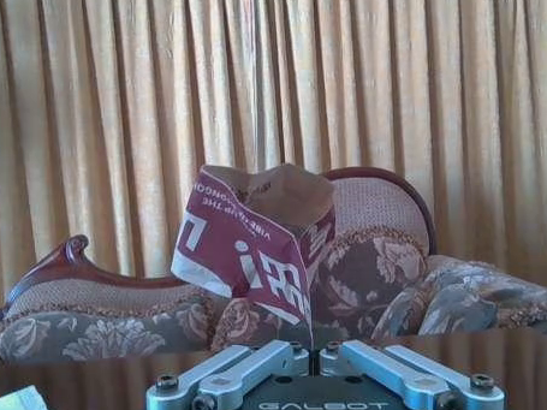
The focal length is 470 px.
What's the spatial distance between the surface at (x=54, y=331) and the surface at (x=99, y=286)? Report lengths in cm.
27.9
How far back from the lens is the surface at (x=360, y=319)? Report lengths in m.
1.486
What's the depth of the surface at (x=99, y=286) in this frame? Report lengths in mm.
1768
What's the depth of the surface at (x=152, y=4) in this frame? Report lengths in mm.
2308
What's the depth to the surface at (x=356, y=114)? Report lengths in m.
2.372
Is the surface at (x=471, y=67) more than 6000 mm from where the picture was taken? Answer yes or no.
no
